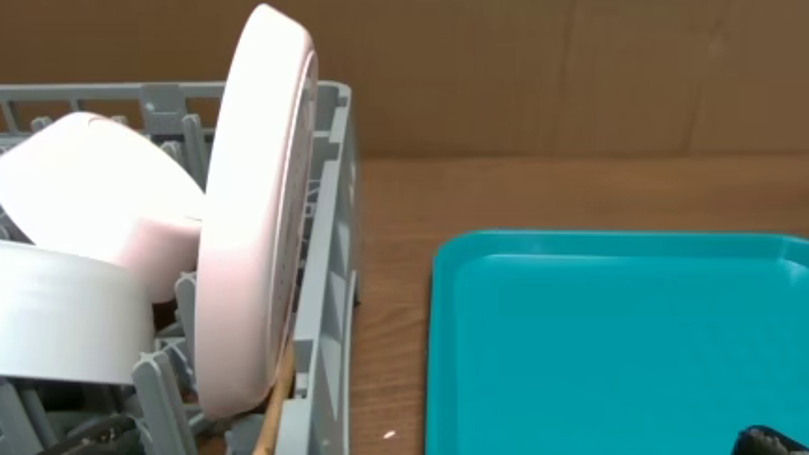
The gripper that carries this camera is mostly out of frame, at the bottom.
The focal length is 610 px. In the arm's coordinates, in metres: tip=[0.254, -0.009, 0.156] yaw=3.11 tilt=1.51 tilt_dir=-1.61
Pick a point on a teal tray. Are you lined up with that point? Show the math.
Teal tray: at (628, 345)
Where the gripper would land, going straight down: below the picture
Offset right in the picture ≈ 0.121 m
Offset up in the picture ≈ 0.222 m
Picture right, in the arm's axes = (cos(yaw), sin(yaw)) = (cos(3.11), sin(3.11)) = (-1.000, 0.032)
Picture up, in the arm's axes = (-sin(yaw), cos(yaw)) = (-0.032, -1.000)
Move = offset right · picture right + offset up · picture up = 0.121 · (-1.000, 0.032) + 0.222 · (-0.032, -1.000) = (-0.128, -0.218) m
Target = tip + move = (0.254, -0.009) + (-0.128, -0.218) = (0.126, -0.227) m
Length of the move = √((-0.128)² + (-0.218)²) = 0.253 m
Lined up (within 0.02 m)? 0.253 ≥ 0.02, so no
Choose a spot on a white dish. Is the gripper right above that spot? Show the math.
White dish: at (257, 180)
Where the gripper would land, going straight down: below the picture
Offset right in the picture ≈ -0.055 m
Offset up in the picture ≈ 0.107 m
Picture right, in the arm's axes = (cos(yaw), sin(yaw)) = (cos(3.11), sin(3.11)) = (-1.000, 0.032)
Picture up, in the arm's axes = (-sin(yaw), cos(yaw)) = (-0.032, -1.000)
Move = offset right · picture right + offset up · picture up = -0.055 · (-1.000, 0.032) + 0.107 · (-0.032, -1.000) = (0.052, -0.109) m
Target = tip + move = (0.254, -0.009) + (0.052, -0.109) = (0.306, -0.118) m
Length of the move = √(0.052² + (-0.109)²) = 0.121 m
Lined up (within 0.02 m)? 0.121 ≥ 0.02, so no
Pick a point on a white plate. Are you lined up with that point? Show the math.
White plate: at (103, 199)
Where the gripper would land, going straight down: below the picture
Offset right in the picture ≈ -0.160 m
Offset up in the picture ≈ 0.200 m
Picture right, in the arm's axes = (cos(yaw), sin(yaw)) = (cos(3.11), sin(3.11)) = (-1.000, 0.032)
Picture up, in the arm's axes = (-sin(yaw), cos(yaw)) = (-0.032, -1.000)
Move = offset right · picture right + offset up · picture up = -0.160 · (-1.000, 0.032) + 0.200 · (-0.032, -1.000) = (0.154, -0.205) m
Target = tip + move = (0.254, -0.009) + (0.154, -0.205) = (0.408, -0.214) m
Length of the move = √(0.154² + (-0.205)²) = 0.256 m
Lined up (within 0.02 m)? 0.256 ≥ 0.02, so no
